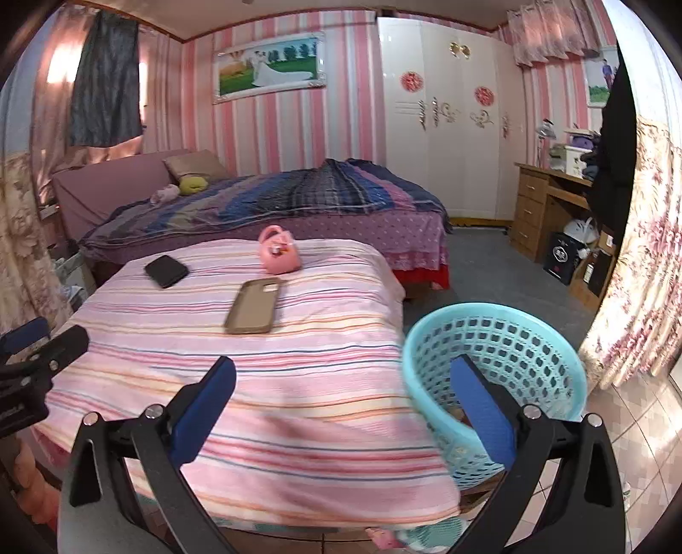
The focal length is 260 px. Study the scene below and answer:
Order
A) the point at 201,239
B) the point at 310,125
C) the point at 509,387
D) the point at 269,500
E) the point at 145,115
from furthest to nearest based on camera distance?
1. the point at 310,125
2. the point at 145,115
3. the point at 201,239
4. the point at 509,387
5. the point at 269,500

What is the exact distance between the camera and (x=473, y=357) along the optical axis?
0.391 meters

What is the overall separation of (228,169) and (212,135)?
0.504 meters

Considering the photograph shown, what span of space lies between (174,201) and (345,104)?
205.4 centimetres

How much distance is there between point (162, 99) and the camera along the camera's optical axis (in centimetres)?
186.9

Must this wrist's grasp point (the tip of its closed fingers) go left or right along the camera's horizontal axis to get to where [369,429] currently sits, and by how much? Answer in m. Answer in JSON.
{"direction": "right", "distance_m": 0.025}

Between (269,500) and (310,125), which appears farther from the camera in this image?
(310,125)

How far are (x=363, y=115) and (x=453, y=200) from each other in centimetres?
135.4

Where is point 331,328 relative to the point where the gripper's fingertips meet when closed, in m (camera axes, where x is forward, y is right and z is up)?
(0.226, -0.015, -0.030)

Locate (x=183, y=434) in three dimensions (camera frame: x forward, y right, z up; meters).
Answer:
(0.060, -0.048, -0.048)

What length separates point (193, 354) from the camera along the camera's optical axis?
12.10 inches

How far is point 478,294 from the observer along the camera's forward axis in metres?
1.313

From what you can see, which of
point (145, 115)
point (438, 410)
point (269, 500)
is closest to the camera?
point (269, 500)

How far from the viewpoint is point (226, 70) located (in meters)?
2.113

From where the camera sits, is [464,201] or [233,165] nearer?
[464,201]

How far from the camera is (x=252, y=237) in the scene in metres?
1.046

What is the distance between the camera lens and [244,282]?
0.483 meters

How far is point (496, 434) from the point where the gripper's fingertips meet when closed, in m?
0.083

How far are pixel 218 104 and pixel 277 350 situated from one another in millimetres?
3240

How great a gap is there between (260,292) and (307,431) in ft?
0.915

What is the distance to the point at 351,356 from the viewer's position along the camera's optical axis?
0.988 ft

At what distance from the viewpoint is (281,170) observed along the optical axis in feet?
9.083

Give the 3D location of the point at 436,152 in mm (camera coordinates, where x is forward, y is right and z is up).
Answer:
(2115, 879, 1180)

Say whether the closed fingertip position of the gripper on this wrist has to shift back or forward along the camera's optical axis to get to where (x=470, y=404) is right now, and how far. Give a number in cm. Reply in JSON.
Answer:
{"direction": "back", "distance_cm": 4.3}

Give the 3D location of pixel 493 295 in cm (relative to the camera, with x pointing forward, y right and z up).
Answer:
(129.6, 84.9, -8.7)

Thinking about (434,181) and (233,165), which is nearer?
(434,181)

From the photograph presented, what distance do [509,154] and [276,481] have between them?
297.0 cm
